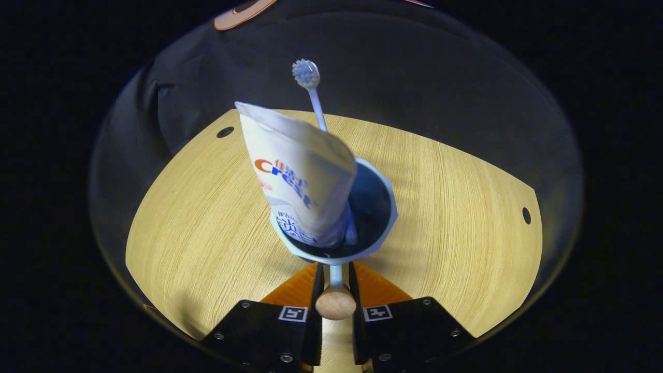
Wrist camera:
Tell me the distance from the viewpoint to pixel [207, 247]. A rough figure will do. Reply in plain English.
Pixel [207, 247] sits about 6 inches away.
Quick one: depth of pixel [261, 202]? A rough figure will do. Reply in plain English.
The depth is 8 inches.
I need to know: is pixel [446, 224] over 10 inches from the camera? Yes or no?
no
